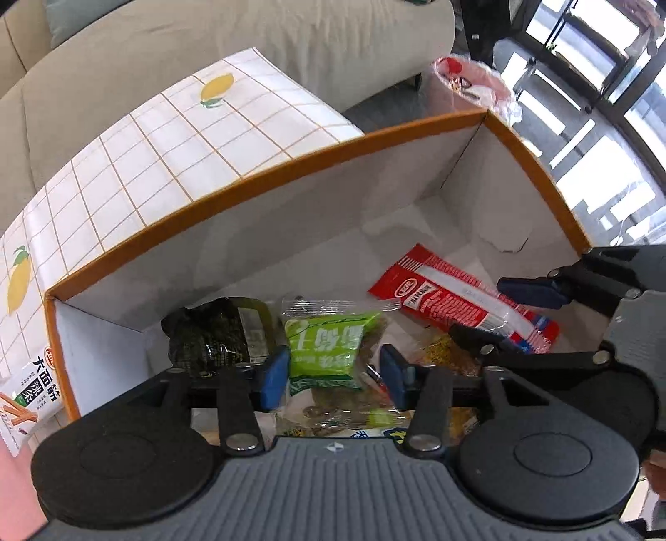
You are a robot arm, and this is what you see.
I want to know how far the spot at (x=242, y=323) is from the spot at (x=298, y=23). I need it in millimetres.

Best guess: 510 mm.

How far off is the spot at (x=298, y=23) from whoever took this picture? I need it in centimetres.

Somewhere near 40.1 cm.

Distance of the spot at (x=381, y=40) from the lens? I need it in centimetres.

The camera is 51.3 cm from the spot at (x=381, y=40).

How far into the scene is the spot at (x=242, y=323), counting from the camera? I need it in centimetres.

Close to 19.8 cm.

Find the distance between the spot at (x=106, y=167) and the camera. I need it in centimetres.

I'd say 25.8 cm.

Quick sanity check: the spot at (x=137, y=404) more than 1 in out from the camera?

Yes

